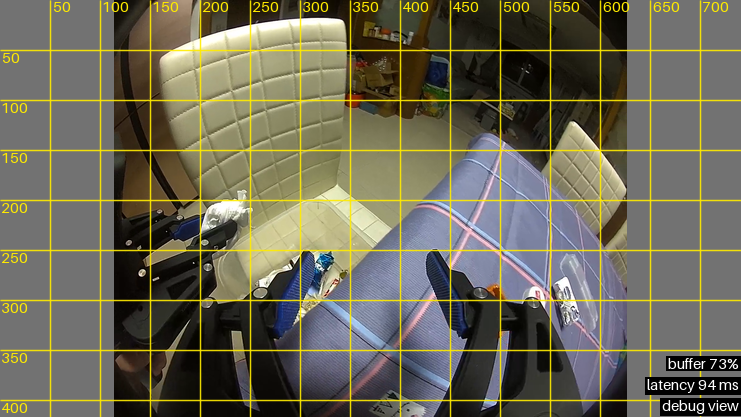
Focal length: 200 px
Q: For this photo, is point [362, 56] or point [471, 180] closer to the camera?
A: Point [471, 180] is closer.
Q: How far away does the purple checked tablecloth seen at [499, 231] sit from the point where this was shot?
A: It's 8.8 in away.
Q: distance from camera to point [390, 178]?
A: Close to 56.1 in.
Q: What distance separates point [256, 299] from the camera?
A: Approximately 2.6 in.
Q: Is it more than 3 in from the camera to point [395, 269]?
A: yes
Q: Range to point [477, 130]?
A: 96.1 in or so.
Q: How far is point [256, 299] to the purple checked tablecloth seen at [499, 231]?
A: ~10.7 in
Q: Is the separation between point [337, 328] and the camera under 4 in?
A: no
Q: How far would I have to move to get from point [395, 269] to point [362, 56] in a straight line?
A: About 99.9 in.
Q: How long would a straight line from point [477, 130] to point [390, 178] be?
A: The distance is about 77.6 in.
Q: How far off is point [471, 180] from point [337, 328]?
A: roughly 11.0 in
